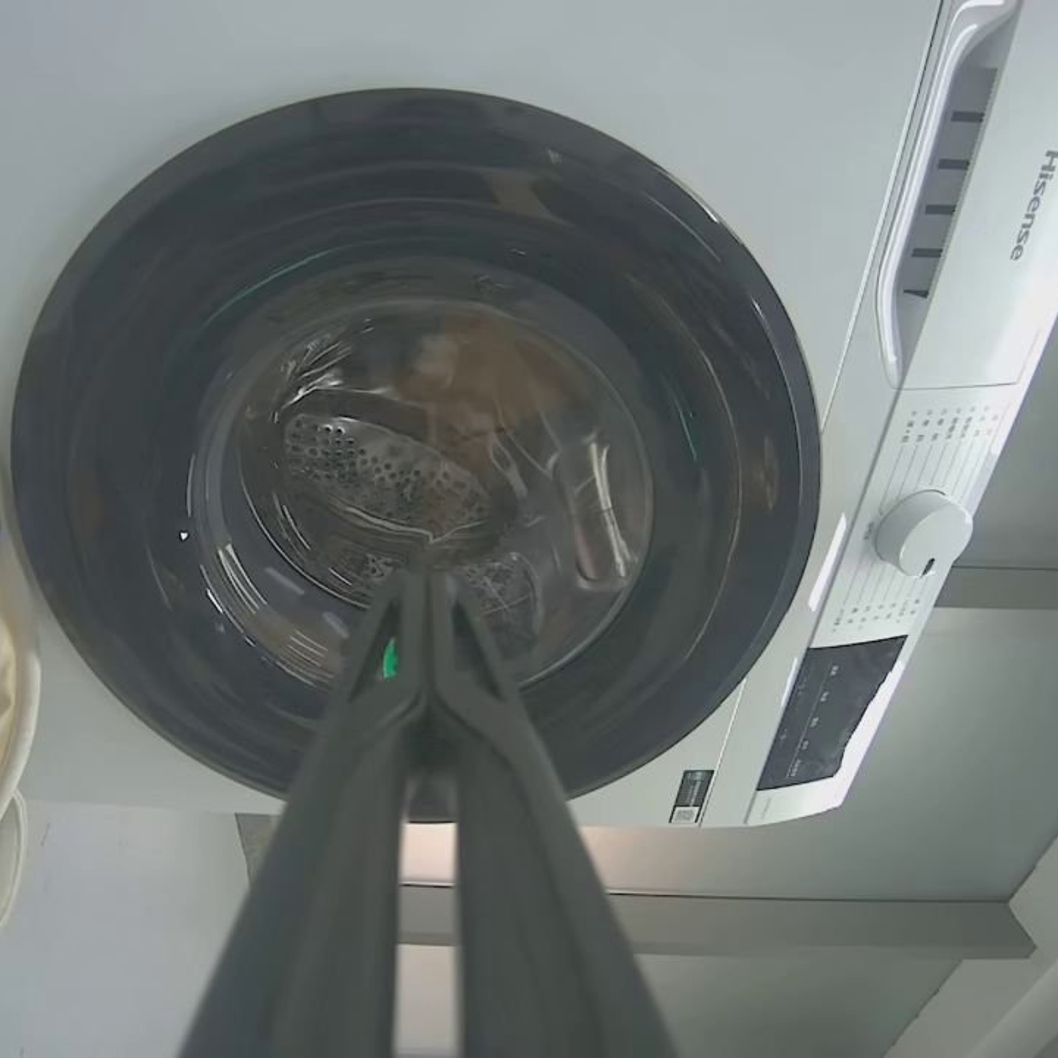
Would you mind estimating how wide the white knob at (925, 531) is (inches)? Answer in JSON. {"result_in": 2}
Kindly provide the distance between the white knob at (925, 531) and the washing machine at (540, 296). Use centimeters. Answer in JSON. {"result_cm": 29}
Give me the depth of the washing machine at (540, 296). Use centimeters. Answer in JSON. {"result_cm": 42}
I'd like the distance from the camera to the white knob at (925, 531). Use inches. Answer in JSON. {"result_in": 18}
